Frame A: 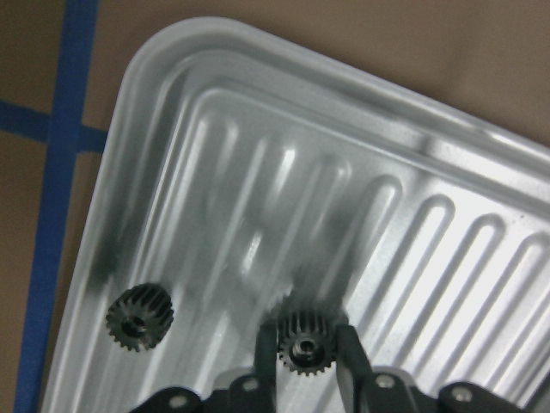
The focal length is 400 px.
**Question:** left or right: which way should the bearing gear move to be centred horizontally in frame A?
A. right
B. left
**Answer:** A

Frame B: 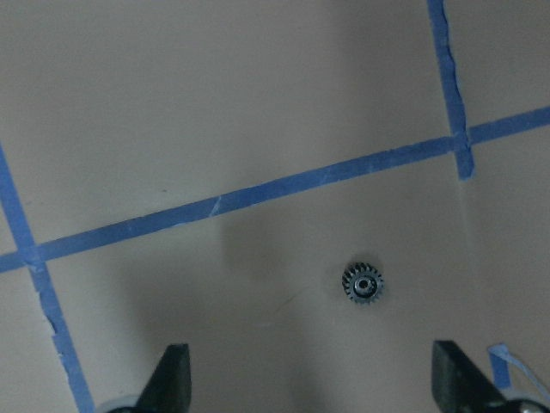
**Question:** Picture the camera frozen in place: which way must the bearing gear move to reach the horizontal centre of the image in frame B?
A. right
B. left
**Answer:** B

